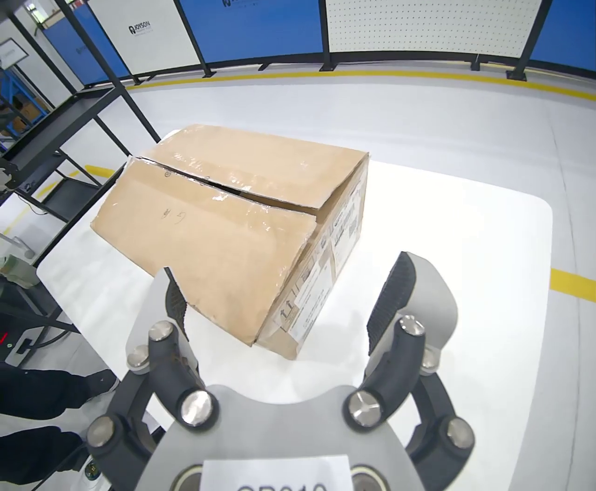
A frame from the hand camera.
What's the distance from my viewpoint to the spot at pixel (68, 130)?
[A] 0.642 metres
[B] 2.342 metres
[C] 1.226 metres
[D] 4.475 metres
A
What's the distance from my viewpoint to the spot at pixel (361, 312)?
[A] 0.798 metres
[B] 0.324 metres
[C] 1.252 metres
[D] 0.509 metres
B
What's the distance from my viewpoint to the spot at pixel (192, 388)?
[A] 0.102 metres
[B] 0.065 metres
B
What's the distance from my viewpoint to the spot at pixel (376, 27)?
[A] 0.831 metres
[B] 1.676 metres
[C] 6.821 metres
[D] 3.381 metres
B
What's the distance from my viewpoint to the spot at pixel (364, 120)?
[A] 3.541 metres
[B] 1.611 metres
B
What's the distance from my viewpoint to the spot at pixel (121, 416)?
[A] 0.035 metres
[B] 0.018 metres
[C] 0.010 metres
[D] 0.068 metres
D
